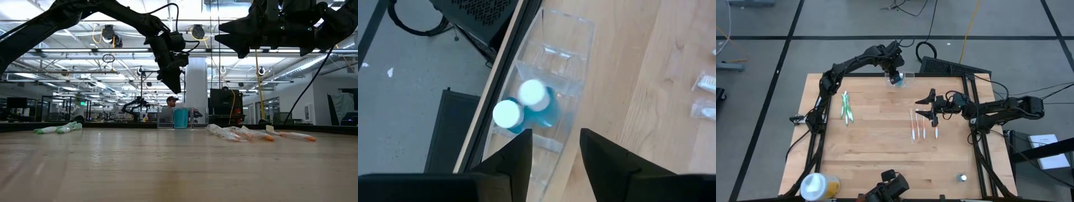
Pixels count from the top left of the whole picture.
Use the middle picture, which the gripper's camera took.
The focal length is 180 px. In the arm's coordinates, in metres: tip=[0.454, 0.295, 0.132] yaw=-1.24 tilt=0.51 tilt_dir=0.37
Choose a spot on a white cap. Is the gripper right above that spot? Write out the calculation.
White cap: at (538, 101)
Spot straight below the gripper: (549, 133)
Error right in the image ≈ -0.010 m
Error up in the image ≈ 0.026 m
Image right, in the arm's axes = (cos(yaw), sin(yaw)) = (cos(-1.24), sin(-1.24)) = (0.325, -0.946)
Image up, in the arm's axes = (-sin(yaw), cos(yaw)) = (0.946, 0.325)
Move = error right * image right + error up * image up = -0.010 * (0.325, -0.946) + 0.026 * (0.946, 0.325) = (0.021, 0.018) m
Goal = tip + move = (0.454, 0.295) + (0.021, 0.018) = (0.475, 0.313) m
Length of the move = sqrt(0.021^2 + 0.018^2) = 0.028 m
Lined up (within 0.02 m)? 0.028 >= 0.02, so no
